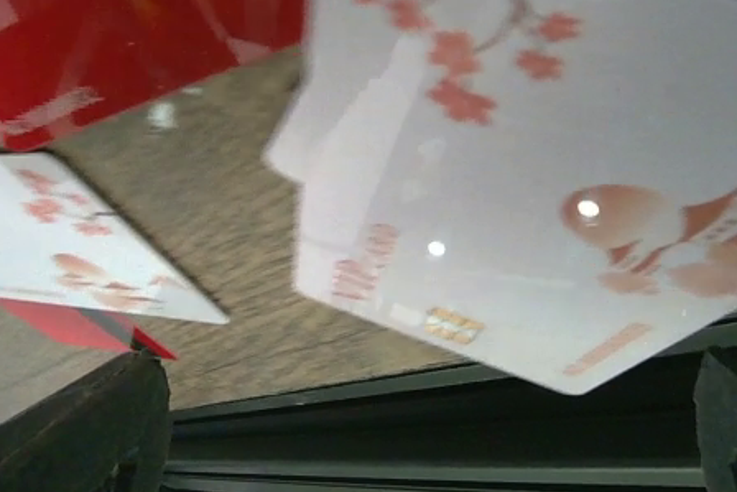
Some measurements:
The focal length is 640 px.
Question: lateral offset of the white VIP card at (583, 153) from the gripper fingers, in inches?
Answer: Right by 0.6in

